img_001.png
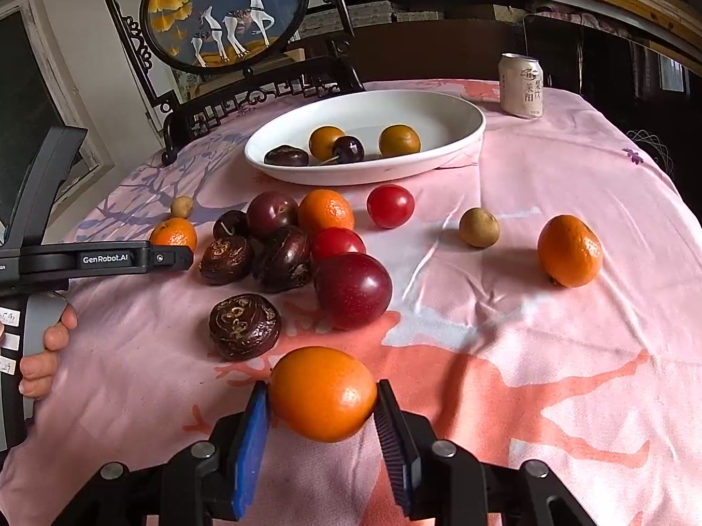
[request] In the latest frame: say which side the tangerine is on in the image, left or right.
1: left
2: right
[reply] 2: right
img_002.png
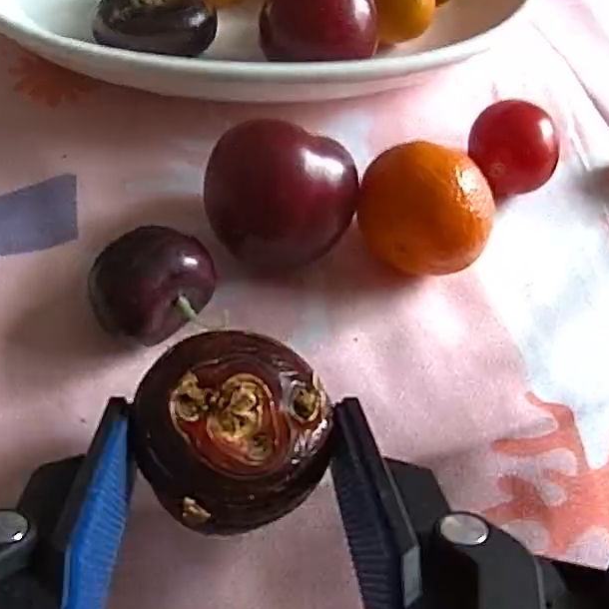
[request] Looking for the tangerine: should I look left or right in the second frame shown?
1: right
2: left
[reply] 1: right
